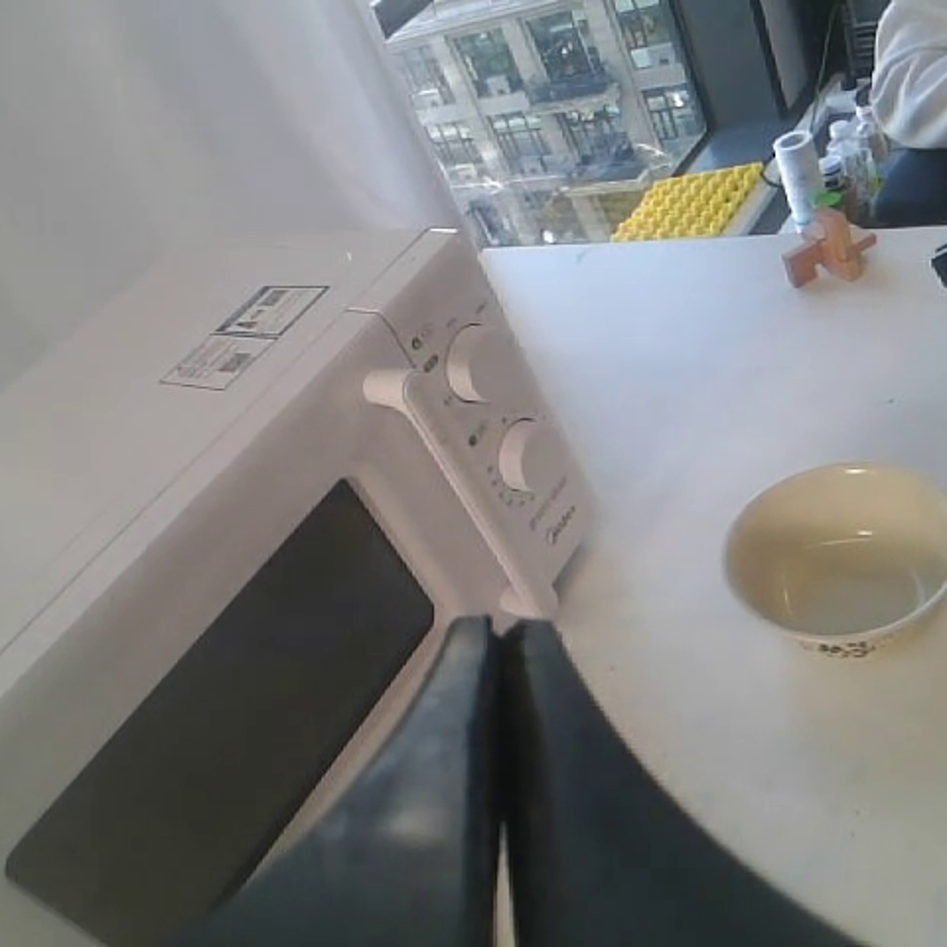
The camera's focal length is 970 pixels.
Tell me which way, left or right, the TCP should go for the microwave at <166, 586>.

left

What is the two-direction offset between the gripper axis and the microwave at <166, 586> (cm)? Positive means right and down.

[-14.5, 14.5]

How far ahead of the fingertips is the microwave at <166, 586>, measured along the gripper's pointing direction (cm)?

28.0

